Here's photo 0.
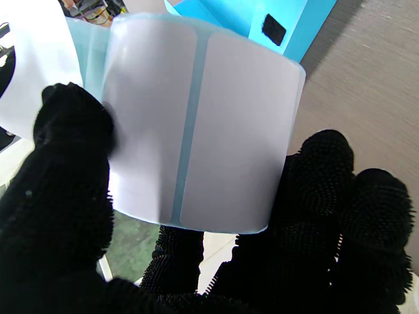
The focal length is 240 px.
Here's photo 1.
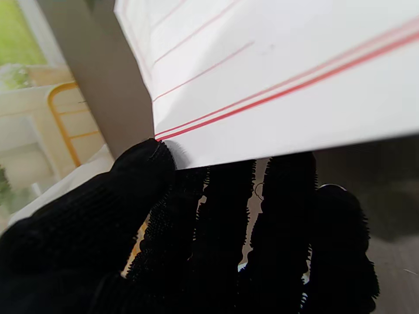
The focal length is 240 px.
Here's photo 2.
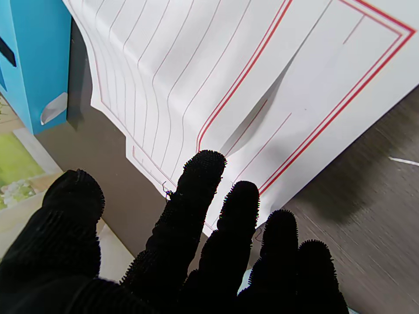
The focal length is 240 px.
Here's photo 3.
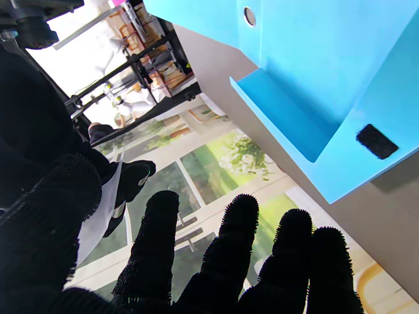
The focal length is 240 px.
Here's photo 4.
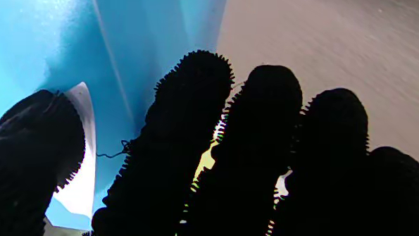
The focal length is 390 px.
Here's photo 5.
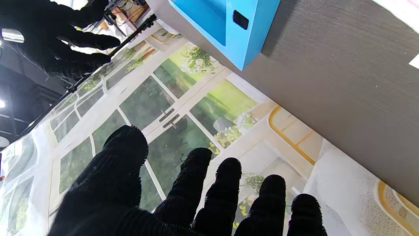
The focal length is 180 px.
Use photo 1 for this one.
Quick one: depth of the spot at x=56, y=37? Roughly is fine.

About 46 centimeters from the camera.

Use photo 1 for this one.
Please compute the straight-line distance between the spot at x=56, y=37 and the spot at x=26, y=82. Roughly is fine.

I'd say 11 centimeters.

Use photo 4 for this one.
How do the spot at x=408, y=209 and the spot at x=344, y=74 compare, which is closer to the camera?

That would be the spot at x=408, y=209.

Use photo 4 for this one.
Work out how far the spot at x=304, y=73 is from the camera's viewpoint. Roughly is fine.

Looks like 36 centimeters.

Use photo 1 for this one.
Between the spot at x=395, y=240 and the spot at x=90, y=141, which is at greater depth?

The spot at x=90, y=141 is further.

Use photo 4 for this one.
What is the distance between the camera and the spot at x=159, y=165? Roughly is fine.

10 centimeters or so.

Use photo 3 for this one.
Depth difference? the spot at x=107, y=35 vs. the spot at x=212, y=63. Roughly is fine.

The gap is 127 centimeters.

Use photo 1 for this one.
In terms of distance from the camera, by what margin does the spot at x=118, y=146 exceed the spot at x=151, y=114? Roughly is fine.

16 centimeters.

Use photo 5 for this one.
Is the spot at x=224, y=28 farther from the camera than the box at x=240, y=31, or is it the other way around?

The spot at x=224, y=28, it's more distant.

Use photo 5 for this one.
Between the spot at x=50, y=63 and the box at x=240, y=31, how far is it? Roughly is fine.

My estimate is 26 centimeters.

